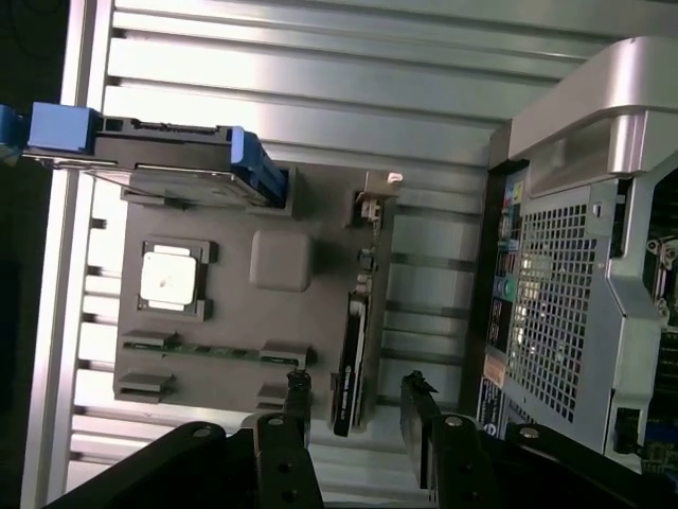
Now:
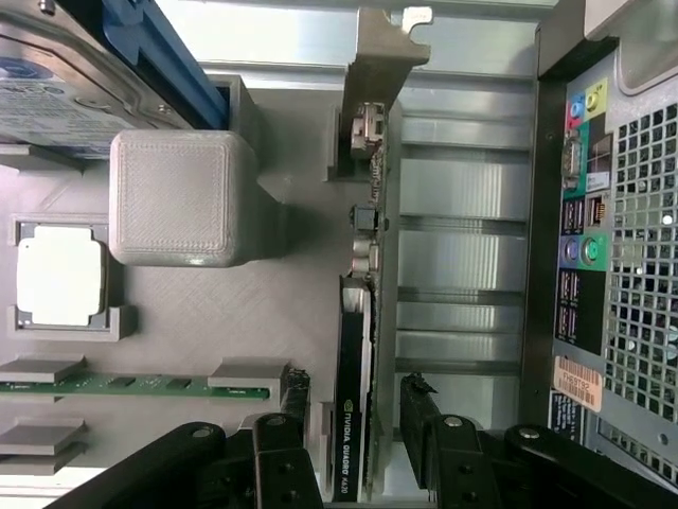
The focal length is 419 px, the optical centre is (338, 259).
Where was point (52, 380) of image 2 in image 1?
[161, 344]
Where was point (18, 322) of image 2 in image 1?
[139, 306]
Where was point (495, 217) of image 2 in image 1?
[455, 258]
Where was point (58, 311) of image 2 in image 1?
[166, 300]
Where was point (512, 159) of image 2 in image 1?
[469, 220]
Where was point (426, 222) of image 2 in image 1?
[409, 258]
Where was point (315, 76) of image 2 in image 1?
[341, 155]
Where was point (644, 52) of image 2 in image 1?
[542, 172]
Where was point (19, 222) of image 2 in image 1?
[144, 241]
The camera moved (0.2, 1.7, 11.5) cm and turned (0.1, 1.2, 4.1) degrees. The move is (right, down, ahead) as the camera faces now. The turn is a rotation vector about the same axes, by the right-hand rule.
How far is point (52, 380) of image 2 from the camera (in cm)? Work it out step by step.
Match in image 1: (161, 344)
Lens distortion: small
Corrected for the turn = (161, 344) rotated by (-0.1, -1.2, -4.1) degrees = (157, 358)
Parallax in x = 157 - 52 = 105 px
Pixels from centre = 157 - 338 = -181 px
Depth = (focal length * move right - pixels from centre * move ahead) / parallax = (419 * 0.2 - (-181) * 11.5) / 105 = (83.8 - (-2081.5)) / 105 = 2165.3 / 105 = 20.6 cm
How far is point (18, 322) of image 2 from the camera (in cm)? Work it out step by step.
Match in image 1: (139, 306)
Lens distortion: small
Corrected for the turn = (139, 306) rotated by (-0.1, -1.2, -4.1) degrees = (132, 322)
Parallax in x = 132 - 18 = 114 px
Pixels from centre = 132 - 338 = -206 px
Depth = (focal length * move right - pixels from centre * move ahead) / parallax = (419 * 0.2 - (-206) * 11.5) / 114 = (83.8 - (-2369)) / 114 = 2452.8 / 114 = 21.5 cm
